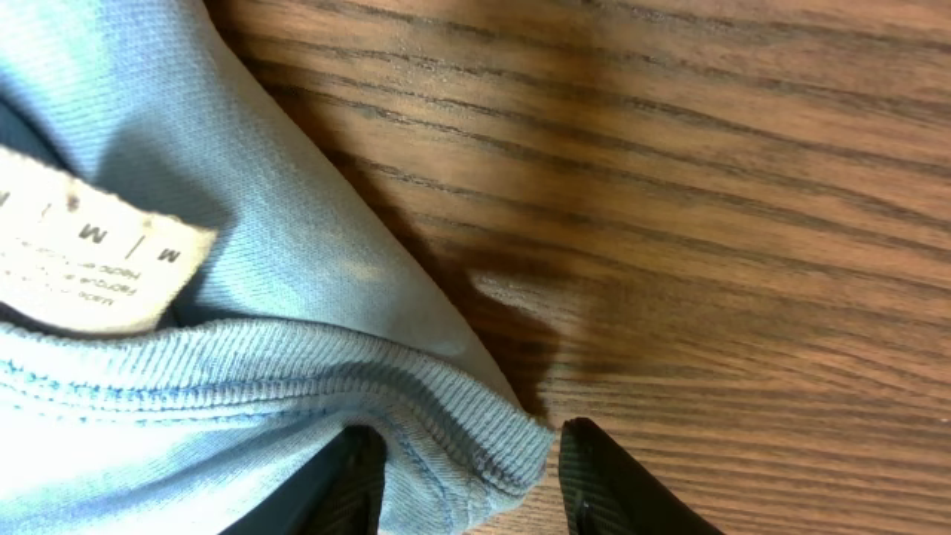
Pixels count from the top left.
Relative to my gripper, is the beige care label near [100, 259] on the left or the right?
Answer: My answer: left.
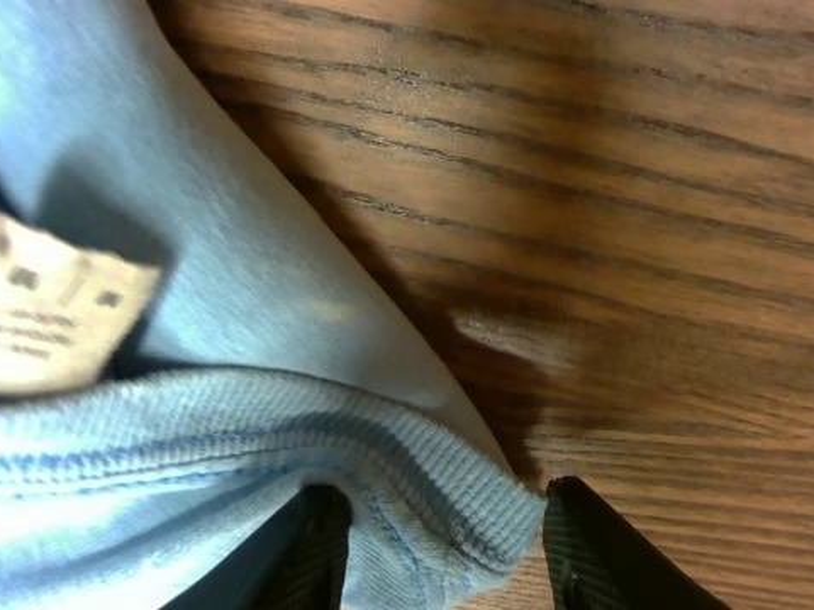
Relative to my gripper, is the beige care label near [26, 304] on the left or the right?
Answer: My answer: left.
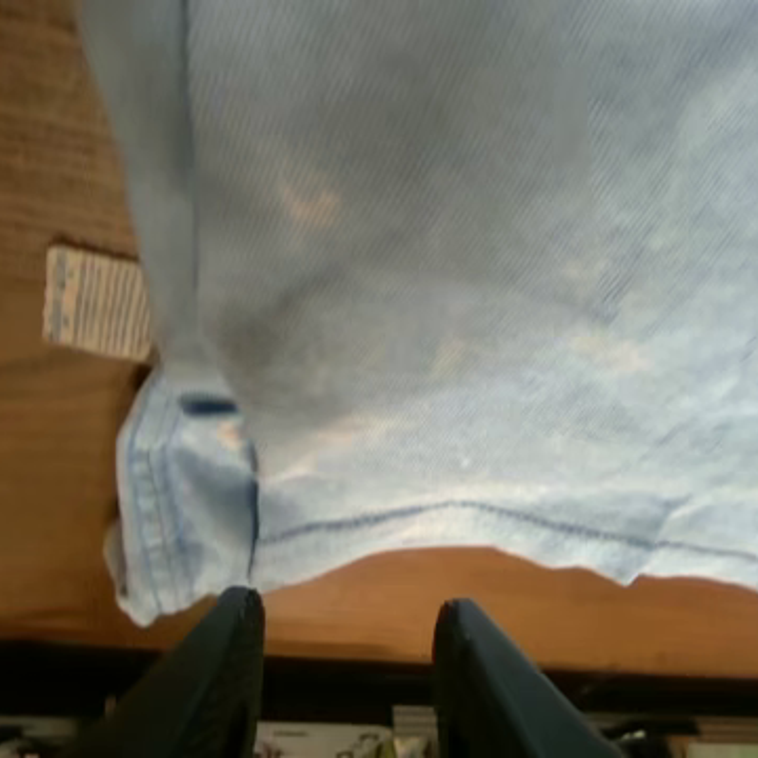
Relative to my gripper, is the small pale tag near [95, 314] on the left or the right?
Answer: My answer: left.
